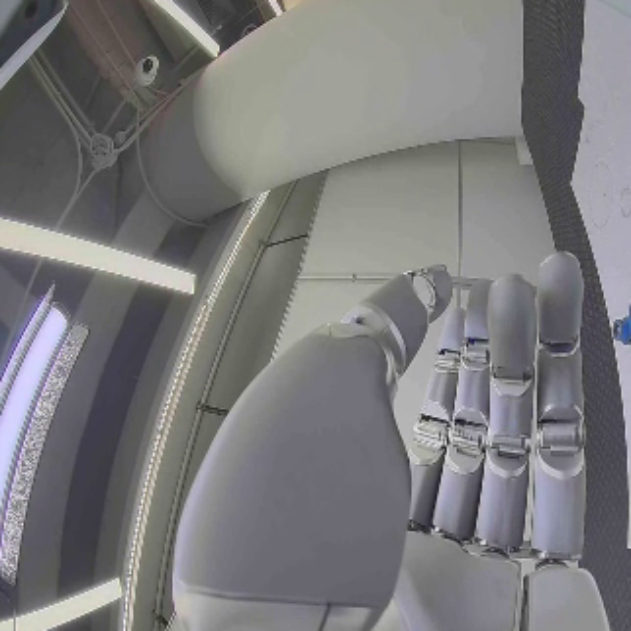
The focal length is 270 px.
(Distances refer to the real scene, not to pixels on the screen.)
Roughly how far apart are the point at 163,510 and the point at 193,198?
162.7 cm

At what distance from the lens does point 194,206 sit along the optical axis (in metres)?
1.912

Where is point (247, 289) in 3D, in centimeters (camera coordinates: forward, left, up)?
(199.7, 50.2, 16.3)

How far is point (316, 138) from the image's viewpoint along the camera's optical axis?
1.450 m

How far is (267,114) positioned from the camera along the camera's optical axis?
138.0 cm

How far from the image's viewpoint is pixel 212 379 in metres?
1.721

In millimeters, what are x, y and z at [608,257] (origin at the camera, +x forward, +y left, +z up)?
(166, -295, 68)

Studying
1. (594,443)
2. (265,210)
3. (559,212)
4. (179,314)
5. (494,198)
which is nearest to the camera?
(594,443)

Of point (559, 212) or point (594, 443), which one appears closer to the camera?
point (594, 443)

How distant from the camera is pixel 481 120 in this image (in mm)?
1062

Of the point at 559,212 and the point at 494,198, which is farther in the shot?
the point at 494,198

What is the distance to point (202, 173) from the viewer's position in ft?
5.583

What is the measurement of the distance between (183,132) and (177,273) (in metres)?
0.735

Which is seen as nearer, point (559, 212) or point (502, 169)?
point (559, 212)

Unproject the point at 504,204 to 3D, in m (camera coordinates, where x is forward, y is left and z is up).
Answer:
(1.101, -0.918, 0.499)

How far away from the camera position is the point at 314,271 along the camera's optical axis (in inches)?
57.37

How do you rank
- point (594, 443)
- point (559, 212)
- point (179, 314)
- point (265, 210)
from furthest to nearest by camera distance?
point (265, 210), point (179, 314), point (559, 212), point (594, 443)

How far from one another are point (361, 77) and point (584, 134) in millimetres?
1183

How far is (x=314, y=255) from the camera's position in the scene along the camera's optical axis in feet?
4.965

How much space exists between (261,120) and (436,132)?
0.938 metres

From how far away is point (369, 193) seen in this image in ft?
5.090

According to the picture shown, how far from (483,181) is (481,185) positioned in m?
0.031

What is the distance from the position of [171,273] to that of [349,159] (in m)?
1.097
